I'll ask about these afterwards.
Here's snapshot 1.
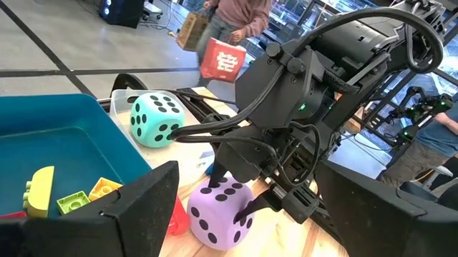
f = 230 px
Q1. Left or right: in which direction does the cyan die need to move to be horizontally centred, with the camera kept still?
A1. right

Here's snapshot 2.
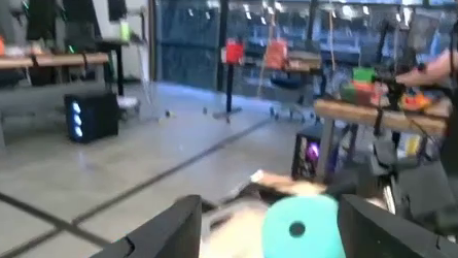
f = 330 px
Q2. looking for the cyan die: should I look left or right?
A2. right

